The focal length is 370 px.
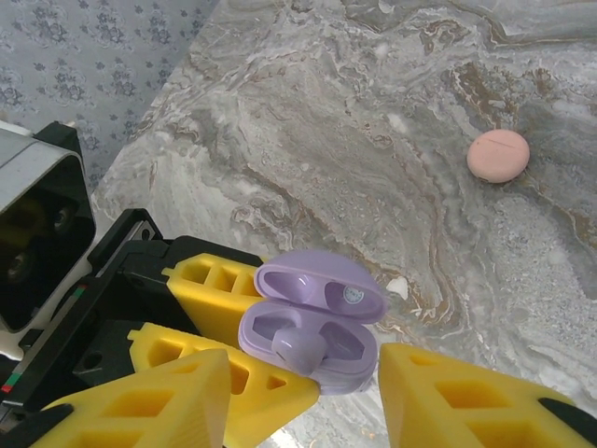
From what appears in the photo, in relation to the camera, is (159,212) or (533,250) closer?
(533,250)

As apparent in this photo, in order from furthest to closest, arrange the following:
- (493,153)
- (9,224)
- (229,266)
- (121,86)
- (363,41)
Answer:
(121,86), (363,41), (493,153), (229,266), (9,224)

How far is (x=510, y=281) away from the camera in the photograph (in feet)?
0.974

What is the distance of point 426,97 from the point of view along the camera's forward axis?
39.0 centimetres

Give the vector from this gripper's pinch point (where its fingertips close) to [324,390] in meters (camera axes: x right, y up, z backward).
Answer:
(0.007, -0.022, -0.032)

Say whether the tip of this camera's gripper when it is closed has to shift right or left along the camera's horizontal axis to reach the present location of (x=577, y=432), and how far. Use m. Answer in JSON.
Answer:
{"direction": "right", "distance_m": 0.040}

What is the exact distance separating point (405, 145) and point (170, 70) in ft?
1.667

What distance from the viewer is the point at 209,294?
5.41 inches

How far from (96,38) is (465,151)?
1.890 feet

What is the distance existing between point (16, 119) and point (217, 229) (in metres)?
0.367

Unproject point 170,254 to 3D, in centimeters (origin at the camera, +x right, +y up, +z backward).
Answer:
(-5.3, -1.3, -14.9)

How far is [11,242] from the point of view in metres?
0.111

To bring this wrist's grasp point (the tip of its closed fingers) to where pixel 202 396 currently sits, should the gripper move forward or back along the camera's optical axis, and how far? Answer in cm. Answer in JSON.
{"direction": "back", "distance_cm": 2.2}

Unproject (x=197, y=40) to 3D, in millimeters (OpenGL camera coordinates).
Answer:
(-180, 319, -632)

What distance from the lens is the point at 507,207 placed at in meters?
0.317

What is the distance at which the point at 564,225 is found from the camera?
0.293m

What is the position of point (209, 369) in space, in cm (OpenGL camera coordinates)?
(-2.0, -3.1, -7.8)

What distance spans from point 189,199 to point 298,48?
0.853 feet

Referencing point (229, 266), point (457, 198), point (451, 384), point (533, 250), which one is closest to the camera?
point (451, 384)

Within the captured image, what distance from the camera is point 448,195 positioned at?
0.344 m

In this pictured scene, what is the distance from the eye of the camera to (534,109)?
335 millimetres

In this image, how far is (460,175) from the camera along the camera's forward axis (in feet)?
1.133

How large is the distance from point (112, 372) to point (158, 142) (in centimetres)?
52.0

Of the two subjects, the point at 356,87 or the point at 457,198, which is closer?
the point at 457,198

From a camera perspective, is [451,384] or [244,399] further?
[244,399]

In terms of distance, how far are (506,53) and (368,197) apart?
0.201 m

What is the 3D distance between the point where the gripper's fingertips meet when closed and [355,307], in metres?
0.040
